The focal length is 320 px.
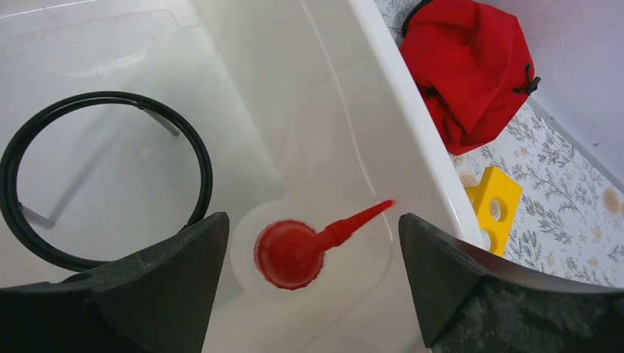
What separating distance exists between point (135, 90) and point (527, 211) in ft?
1.551

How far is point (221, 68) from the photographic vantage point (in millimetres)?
294

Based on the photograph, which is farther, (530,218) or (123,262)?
(530,218)

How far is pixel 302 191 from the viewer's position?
0.275 metres

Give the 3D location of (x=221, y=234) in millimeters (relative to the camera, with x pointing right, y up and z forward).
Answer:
(-40, -23, 137)

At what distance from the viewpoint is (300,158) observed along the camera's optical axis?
0.815ft

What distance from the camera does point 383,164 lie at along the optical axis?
0.553ft

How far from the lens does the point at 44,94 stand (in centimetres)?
24.4

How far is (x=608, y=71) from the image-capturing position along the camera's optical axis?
0.395m

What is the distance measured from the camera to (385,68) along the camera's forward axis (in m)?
0.143

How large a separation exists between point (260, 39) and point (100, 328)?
0.674ft

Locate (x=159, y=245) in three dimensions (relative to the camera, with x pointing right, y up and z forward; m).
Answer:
(-0.049, -0.021, 0.099)

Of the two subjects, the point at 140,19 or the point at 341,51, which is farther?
the point at 140,19

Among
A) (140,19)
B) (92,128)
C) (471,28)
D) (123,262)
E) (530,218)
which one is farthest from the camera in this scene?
(530,218)

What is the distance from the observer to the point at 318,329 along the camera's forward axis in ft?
0.957

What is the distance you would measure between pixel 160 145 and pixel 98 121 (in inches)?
1.94

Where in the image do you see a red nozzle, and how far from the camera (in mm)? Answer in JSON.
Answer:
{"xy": [294, 254], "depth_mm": 151}

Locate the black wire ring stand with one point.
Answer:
[103,177]

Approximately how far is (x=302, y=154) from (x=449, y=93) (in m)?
0.192
